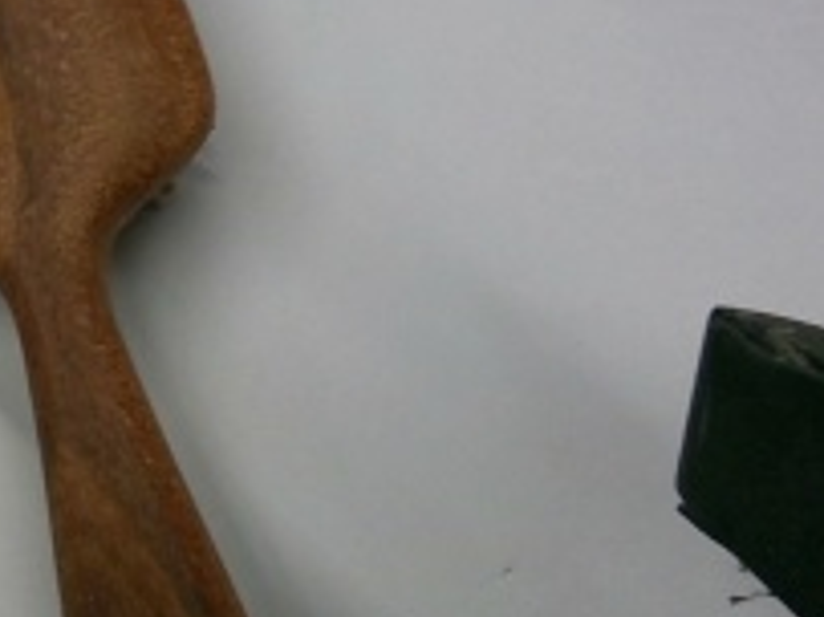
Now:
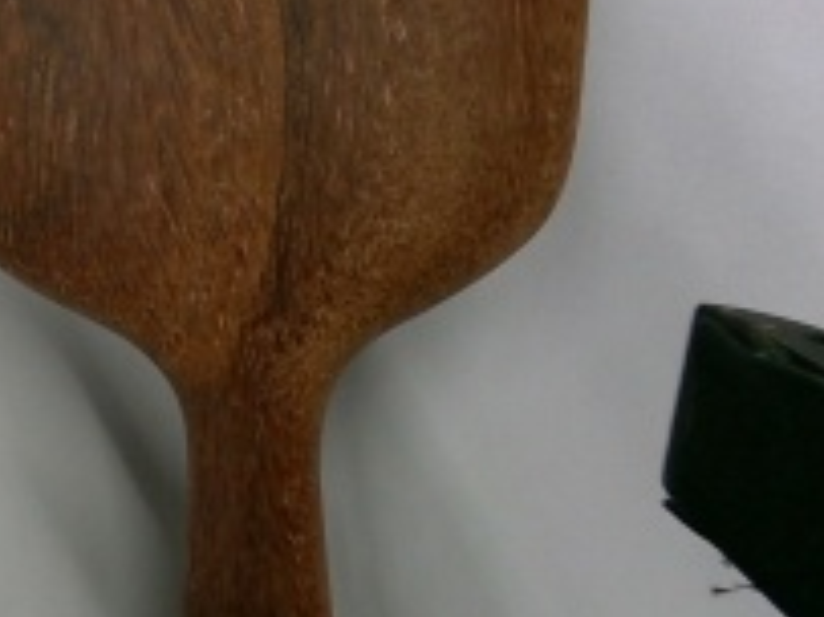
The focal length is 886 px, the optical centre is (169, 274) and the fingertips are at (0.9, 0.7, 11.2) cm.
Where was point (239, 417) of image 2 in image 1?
[31, 273]
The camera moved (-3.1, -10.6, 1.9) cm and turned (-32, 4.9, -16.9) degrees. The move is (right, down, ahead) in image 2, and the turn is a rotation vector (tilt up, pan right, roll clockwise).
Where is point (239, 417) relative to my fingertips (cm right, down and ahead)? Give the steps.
In image 1: (31, 273)
Lens distortion: small
Corrected for the turn = (31, 273) rotated by (32, -4.9, 16.9) degrees = (9, -346)
Disparity in y = -346 - 417 = -763 px
Pixels from centre = -346 - 274 = -620 px
Depth = (focal length · move down - pixels from centre · move ahead) / disparity = (886 · (-10.6) - (-620) · 1.9) / (-763) = (-9391.6 - (-1178)) / (-763) = -8213.6 / (-763) = 10.8 cm
Right of the camera = (x - centre x) · depth / focal length = (239 - 169) · 10.8 / 886 = 0.9 cm
Down from the camera = (y - centre y) · depth / focal length = (417 - 274) · 10.8 / 886 = 1.7 cm
From the fingertips = (right, down, depth) - fingertips = (0.9, 1.7, 10.8) - (0.9, 0.7, 11.2) = (0.0, 1.0, -0.4) cm
Between the fingers? yes
